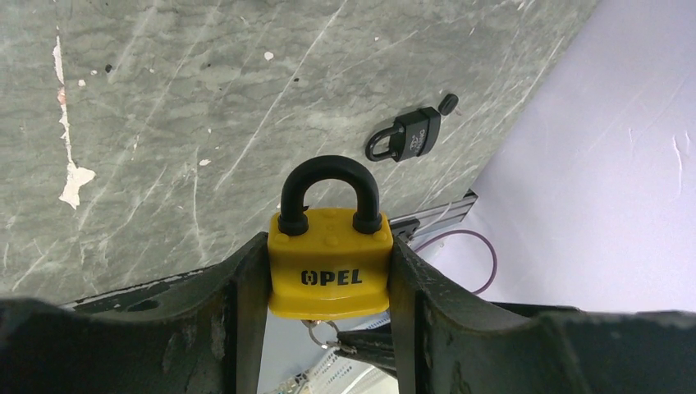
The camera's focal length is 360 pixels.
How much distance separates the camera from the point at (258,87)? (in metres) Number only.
0.260
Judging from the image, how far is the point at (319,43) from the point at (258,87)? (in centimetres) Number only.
5.6
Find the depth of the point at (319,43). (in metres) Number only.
0.266
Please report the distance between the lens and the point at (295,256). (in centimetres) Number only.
12.0
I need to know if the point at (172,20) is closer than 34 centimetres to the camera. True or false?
True
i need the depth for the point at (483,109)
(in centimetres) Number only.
49.2
